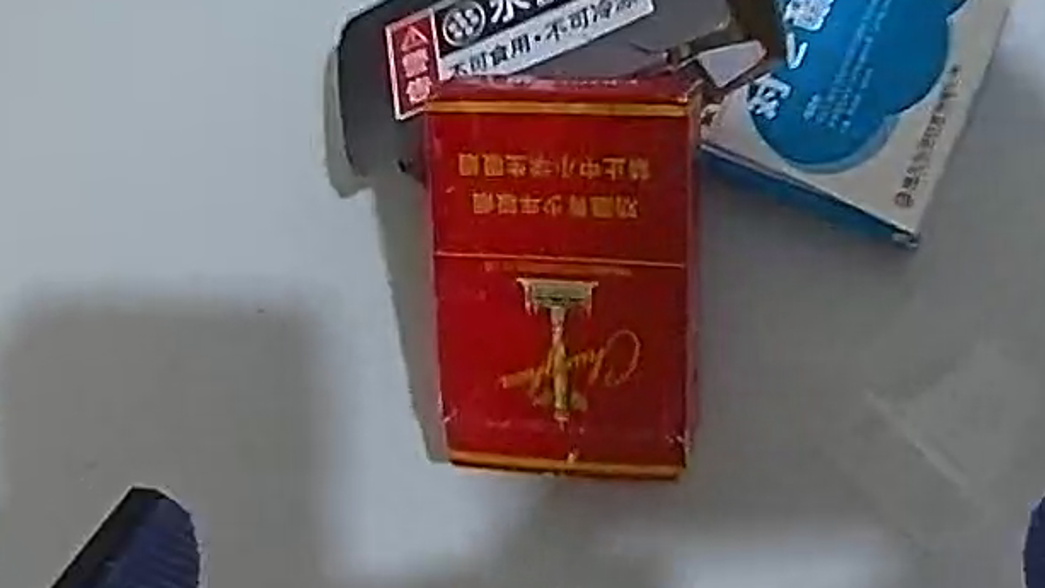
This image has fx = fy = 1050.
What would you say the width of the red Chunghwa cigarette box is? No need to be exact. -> 0.05 m
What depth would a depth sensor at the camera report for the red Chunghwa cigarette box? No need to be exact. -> 0.21 m
